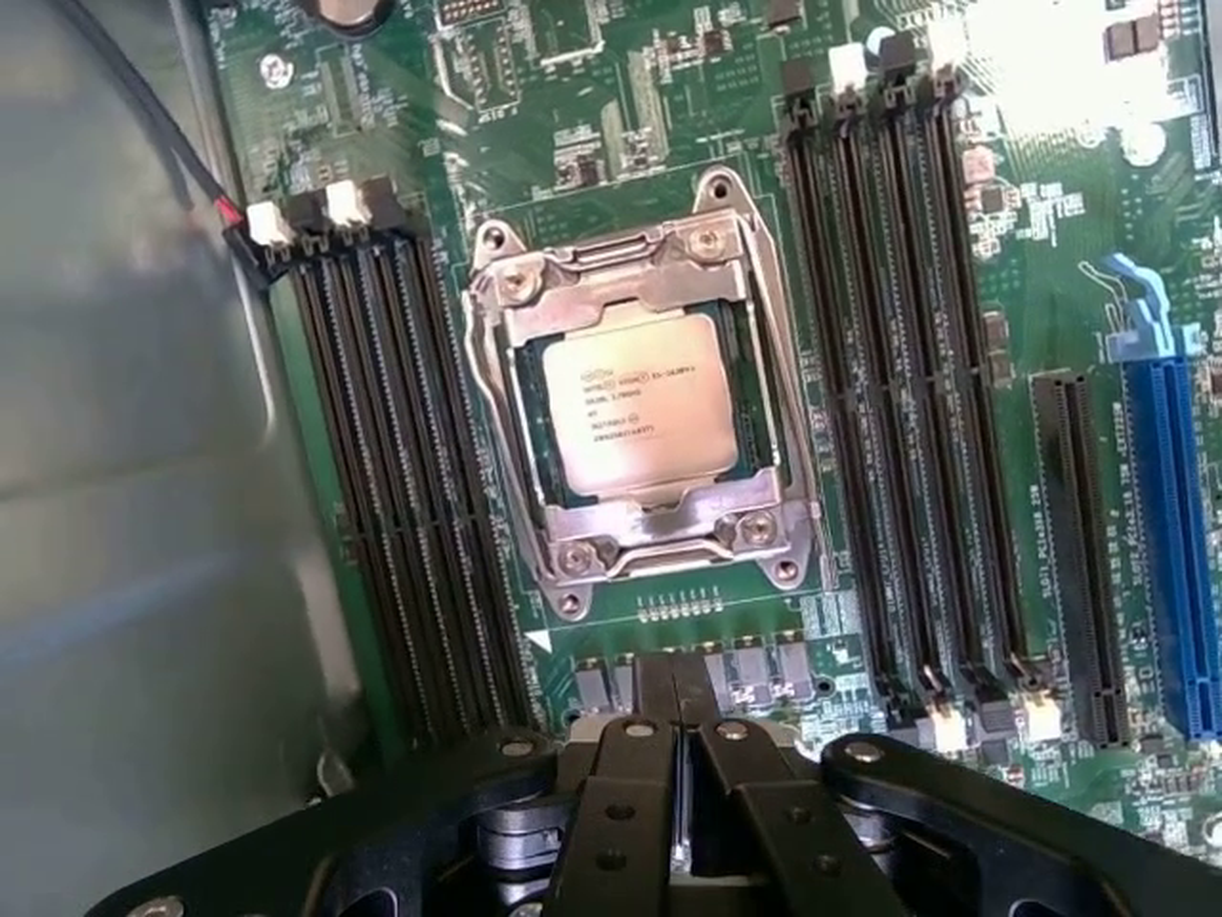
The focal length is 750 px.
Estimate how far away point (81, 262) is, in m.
0.141
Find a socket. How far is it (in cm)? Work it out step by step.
Pixel: (638, 432)
Edges: (498, 438), (797, 368)
Size in pixels = √((797 - 498)² + (438 - 368)²) = 307 px
Physical size ≈ 7.5 cm
Depth = focal length · physical size / size in pixels = 750 · 7.5 / 307 = 18.3 cm
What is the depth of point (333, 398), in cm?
19.3
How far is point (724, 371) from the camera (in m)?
0.177
